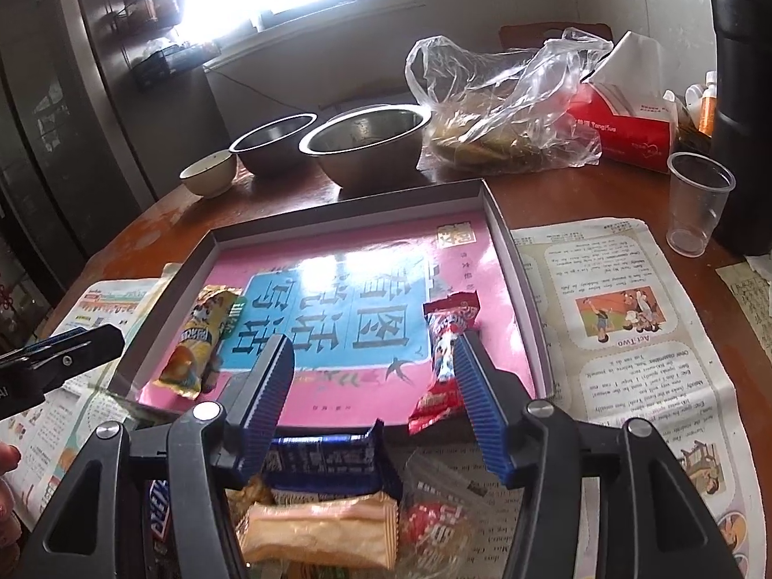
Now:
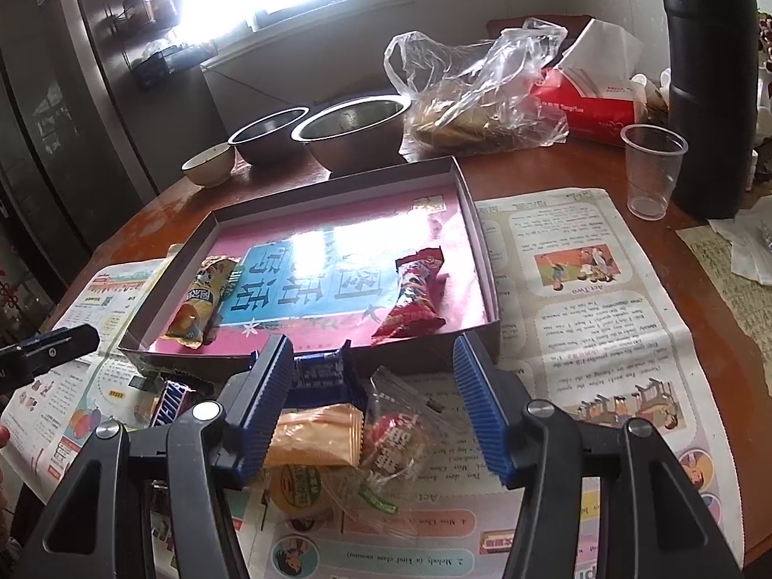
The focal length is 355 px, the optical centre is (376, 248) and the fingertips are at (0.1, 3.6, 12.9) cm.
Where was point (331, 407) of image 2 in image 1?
[361, 500]
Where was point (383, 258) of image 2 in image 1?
[407, 298]
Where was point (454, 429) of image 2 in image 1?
[494, 507]
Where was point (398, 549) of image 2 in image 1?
out of view
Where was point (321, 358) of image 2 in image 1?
[347, 442]
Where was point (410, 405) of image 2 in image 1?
[452, 493]
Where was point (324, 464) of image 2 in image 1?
[355, 566]
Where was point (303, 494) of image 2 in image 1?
out of view
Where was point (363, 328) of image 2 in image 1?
[388, 388]
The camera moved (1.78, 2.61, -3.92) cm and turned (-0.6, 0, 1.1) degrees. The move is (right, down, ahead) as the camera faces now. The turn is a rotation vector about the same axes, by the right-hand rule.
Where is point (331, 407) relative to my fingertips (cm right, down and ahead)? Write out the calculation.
Match in image 1: (361, 500)
Lens distortion: too large to triangulate
Estimated depth ≈ 16.1 cm
Right of the camera ≈ -2.2 cm
Down from the camera ≈ 7.8 cm
From the fingertips = (right, down, depth) - fingertips = (-2.2, 7.8, 16.1) - (0.1, 3.6, 12.9) = (-2.3, 4.2, 3.2) cm
Is that point where the fingertips would close? no
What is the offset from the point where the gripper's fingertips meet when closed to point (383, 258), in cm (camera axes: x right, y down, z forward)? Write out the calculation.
Match in image 1: (407, 298)
Lens distortion: small
Without the rotation = (407, 298) rotated by (0.6, 0, -1.1) degrees = (408, 294)
Parallax in y = 294 - 258 = 36 px
Pixels from centre = 294 - 248 = 46 px
Depth = (focal length * move down - pixels from centre * move ahead) / parallax = (355 * 2.61 - 46 * (-3.92)) / 36 = (926.55 - (-180.32)) / 36 = 1106.87 / 36 = 30.7 cm
Right of the camera = (x - centre x) * depth / focal length = (383 - 376) * 30.7 / 355 = 0.6 cm
Down from the camera = (y - centre y) * depth / focal length = (258 - 248) * 30.7 / 355 = 0.9 cm
From the fingertips = (right, down, depth) - fingertips = (0.6, 0.9, 30.7) - (0.1, 3.6, 12.9) = (0.5, -2.7, 17.8) cm
Is that point where the fingertips would close? no
